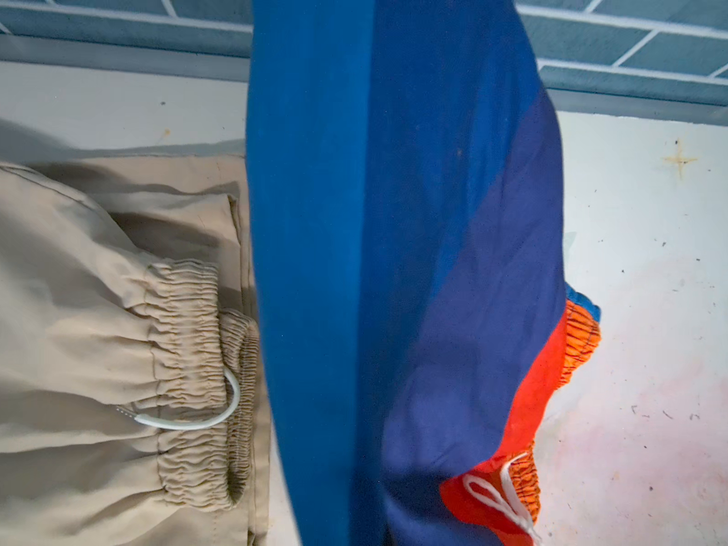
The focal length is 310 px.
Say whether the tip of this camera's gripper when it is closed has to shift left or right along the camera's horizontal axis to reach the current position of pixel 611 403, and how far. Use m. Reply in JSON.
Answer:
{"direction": "right", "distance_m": 0.221}

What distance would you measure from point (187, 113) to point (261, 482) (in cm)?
28.4

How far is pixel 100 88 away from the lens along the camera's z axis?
9.71 inches

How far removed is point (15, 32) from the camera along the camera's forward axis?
0.255 m

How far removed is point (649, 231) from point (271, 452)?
1.241ft

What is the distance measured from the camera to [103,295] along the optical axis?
18.0cm

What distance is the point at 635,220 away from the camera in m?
0.297

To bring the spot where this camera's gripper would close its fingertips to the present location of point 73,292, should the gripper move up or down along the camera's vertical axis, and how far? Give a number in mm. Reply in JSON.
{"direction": "up", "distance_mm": 47}

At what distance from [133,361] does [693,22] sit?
0.426 metres

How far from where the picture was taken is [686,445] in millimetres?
278

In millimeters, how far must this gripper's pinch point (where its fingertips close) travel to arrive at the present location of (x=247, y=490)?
176

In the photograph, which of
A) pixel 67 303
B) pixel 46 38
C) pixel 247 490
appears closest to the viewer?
pixel 67 303

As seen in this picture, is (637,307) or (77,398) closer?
(77,398)

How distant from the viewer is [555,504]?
254 millimetres

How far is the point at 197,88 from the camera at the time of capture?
257 mm

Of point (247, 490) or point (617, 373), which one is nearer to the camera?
point (247, 490)

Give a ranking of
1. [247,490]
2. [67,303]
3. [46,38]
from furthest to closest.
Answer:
[46,38]
[247,490]
[67,303]

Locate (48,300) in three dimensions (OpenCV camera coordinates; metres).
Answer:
(-0.188, 0.015, 0.170)

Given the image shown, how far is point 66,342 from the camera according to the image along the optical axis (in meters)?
0.166

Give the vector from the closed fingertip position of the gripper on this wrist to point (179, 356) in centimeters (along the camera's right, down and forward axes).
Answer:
(-11.2, -0.8, 9.5)

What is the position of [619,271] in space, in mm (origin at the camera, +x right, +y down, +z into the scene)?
(228, 0, 289)

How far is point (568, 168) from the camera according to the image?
0.294 metres

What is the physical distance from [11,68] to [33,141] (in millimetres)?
59

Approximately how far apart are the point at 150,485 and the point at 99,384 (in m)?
0.067

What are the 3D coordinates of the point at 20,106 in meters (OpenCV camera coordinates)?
(-0.274, -0.124, 0.238)

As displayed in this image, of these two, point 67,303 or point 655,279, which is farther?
point 655,279

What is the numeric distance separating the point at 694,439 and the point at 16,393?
1.740 feet
